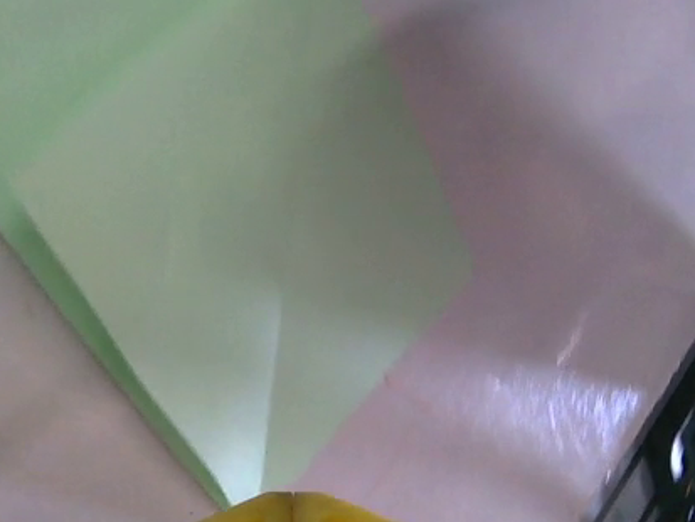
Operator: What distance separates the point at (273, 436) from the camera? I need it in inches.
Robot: about 5.9 in
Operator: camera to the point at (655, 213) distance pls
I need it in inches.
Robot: about 10.7 in
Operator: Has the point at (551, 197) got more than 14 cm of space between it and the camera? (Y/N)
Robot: Y
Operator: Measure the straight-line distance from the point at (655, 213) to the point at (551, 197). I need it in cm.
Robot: about 7.6 cm
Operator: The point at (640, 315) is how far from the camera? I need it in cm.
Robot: about 27.0 cm
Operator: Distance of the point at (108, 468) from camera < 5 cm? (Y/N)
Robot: N
